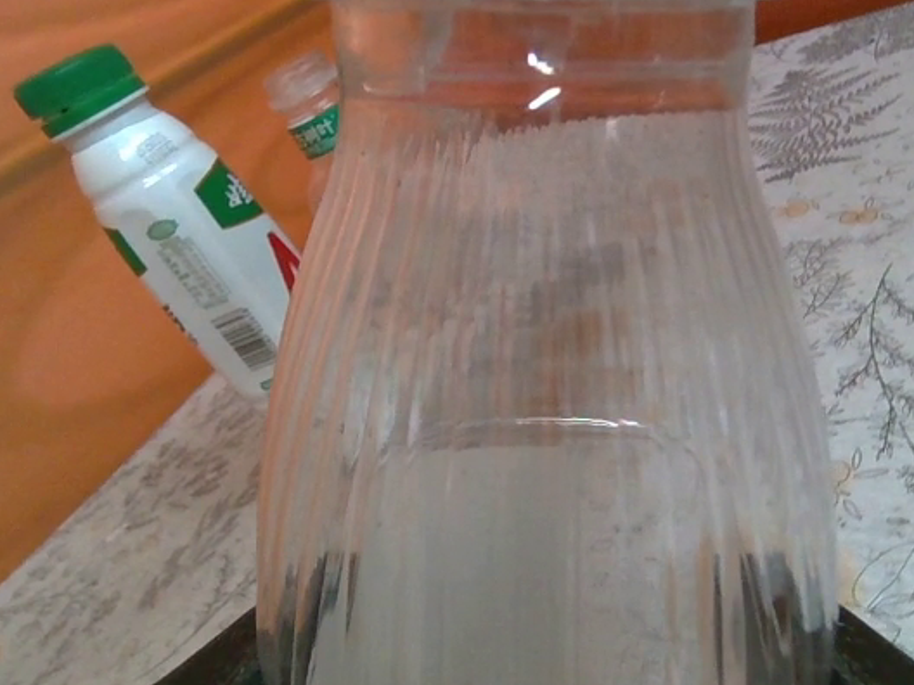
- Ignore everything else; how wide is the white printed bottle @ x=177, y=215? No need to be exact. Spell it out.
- Two inches.
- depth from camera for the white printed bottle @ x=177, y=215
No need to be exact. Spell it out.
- Ten inches.
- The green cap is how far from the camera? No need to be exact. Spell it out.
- Nine inches.
